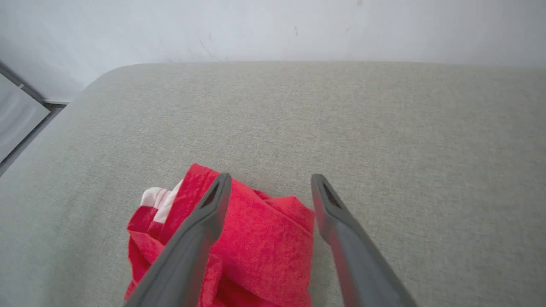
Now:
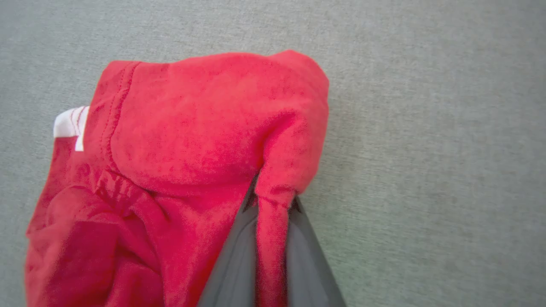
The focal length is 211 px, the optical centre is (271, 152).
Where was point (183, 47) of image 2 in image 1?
[271, 146]
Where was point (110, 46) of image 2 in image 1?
[218, 142]
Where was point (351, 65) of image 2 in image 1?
[398, 162]
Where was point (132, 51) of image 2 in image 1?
[234, 147]
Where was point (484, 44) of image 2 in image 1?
[504, 145]
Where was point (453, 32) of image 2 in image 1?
[476, 136]
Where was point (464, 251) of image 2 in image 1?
out of view
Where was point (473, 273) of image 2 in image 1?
out of view
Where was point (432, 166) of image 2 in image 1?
[476, 245]
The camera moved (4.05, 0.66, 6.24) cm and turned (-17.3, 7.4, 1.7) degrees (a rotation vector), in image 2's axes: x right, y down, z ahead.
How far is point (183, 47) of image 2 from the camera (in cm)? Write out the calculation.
Match in image 1: (271, 146)
Lens distortion: small
Without the rotation = (271, 146) rotated by (17.3, -7.4, -1.7) degrees = (241, 80)
Parallax in x = 241 - 183 = 58 px
Pixels from centre = 241 - 271 = -30 px
Depth = (focal length * move right - pixels from centre * move ahead) / parallax = (211 * 4.05 - (-30) * 6.24) / 58 = (854.55 - (-187.2)) / 58 = 1041.75 / 58 = 18.0 cm
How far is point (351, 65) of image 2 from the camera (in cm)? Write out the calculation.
Match in image 1: (398, 162)
Lens distortion: small
Without the rotation = (398, 162) rotated by (17.3, -7.4, -1.7) degrees = (366, 95)
Parallax in y = 95 - 65 = 30 px
Pixels from centre = 95 - 152 = -57 px
Depth = (focal length * move down - pixels from centre * move ahead) / parallax = (211 * 0.66 - (-57) * 6.24) / 30 = (139.26 - (-355.68)) / 30 = 494.94 / 30 = 16.5 cm
